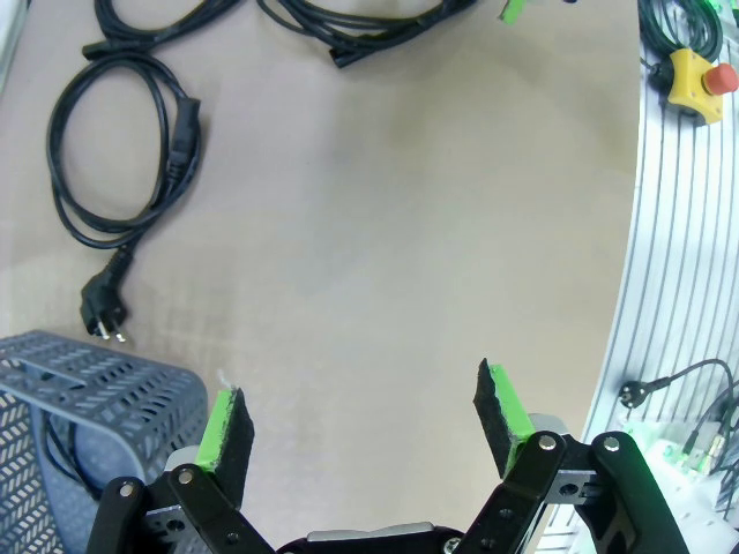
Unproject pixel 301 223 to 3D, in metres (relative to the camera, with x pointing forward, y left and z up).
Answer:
(0.288, 0.048, 0.042)

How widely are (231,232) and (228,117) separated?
8.6 cm

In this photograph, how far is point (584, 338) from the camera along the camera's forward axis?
0.982ft

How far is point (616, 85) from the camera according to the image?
0.274 m

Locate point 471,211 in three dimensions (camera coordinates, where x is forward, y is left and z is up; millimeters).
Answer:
(287, -71, 50)

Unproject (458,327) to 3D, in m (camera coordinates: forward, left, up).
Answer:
(0.297, -0.064, -0.032)

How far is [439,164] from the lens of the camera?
283 millimetres

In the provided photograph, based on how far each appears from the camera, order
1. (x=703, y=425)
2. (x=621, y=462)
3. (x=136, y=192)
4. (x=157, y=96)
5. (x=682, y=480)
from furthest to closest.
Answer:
(x=703, y=425) → (x=682, y=480) → (x=136, y=192) → (x=157, y=96) → (x=621, y=462)

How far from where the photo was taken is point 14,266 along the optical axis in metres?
0.290

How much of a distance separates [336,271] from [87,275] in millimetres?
211

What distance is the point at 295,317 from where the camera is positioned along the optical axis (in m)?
0.296

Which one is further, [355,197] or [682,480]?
[682,480]

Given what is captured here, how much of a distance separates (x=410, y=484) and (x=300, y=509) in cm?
9.6

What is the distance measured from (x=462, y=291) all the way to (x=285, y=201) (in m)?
0.140

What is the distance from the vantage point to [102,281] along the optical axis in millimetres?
272

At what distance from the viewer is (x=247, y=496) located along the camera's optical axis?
0.315m

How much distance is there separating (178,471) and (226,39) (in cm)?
30.1

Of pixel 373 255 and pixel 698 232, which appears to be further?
pixel 698 232

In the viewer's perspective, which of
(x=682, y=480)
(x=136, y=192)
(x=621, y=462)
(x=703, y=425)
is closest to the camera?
(x=621, y=462)

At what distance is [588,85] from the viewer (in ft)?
0.901

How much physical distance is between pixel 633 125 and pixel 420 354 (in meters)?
0.255

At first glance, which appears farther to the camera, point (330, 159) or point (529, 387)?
point (529, 387)

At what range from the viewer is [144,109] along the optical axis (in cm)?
27.6
